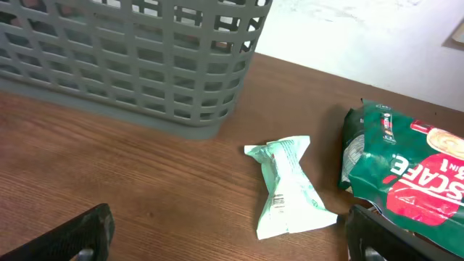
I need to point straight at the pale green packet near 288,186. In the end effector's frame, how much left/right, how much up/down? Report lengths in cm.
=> 6.0cm right, 8.4cm down
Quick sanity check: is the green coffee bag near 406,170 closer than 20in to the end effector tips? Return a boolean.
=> true
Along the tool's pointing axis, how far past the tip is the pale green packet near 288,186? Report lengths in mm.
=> 126mm
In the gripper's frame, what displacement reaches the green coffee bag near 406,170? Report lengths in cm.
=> 20.0cm right, 8.2cm down, 15.2cm forward
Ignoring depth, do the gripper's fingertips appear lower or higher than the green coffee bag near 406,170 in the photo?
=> lower
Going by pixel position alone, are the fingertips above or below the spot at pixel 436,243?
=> above
